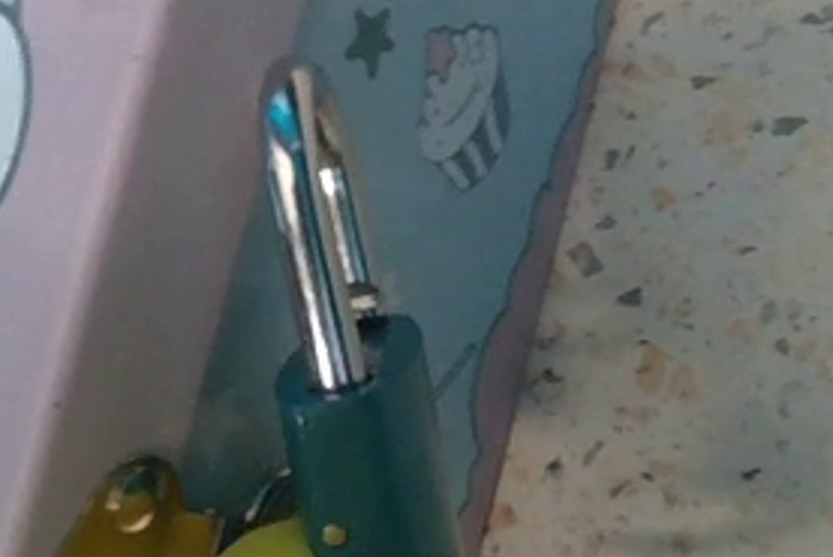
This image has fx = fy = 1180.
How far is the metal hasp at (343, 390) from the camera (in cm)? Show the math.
Physical span ~ 1.1 cm
Endpoints: (277, 402), (428, 375)
Span in pixels = sqrt((428 - 277)**2 + (402 - 375)**2) = 153 px
Distance from the camera = focal length * physical span / span in pixels = 1180 * 1.1 / 153 = 8.5 cm
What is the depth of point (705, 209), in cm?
13.6
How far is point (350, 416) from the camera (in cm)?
8.2
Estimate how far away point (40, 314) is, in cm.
8.4
